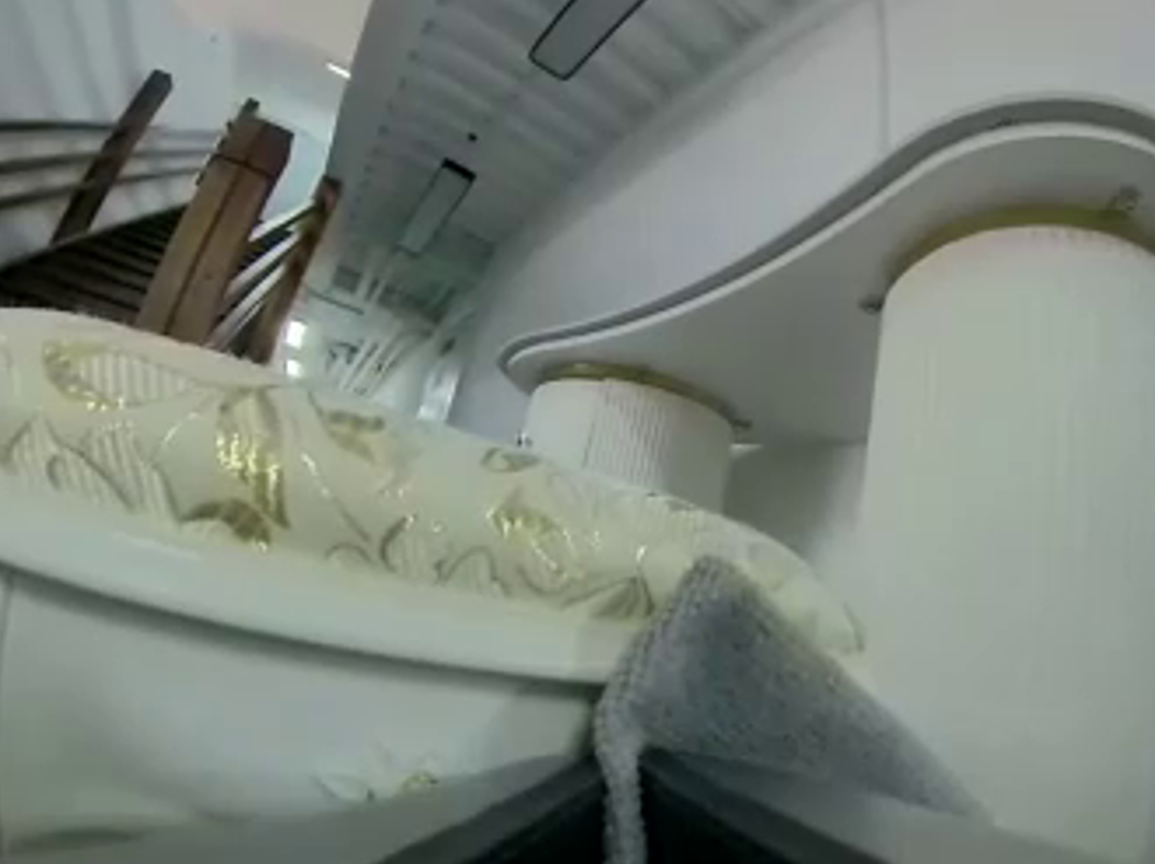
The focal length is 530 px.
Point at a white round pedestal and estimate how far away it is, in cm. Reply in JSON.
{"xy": [642, 435], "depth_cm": 83.1}
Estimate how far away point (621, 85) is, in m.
2.103
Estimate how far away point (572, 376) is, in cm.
89.2
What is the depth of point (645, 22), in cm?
174.8
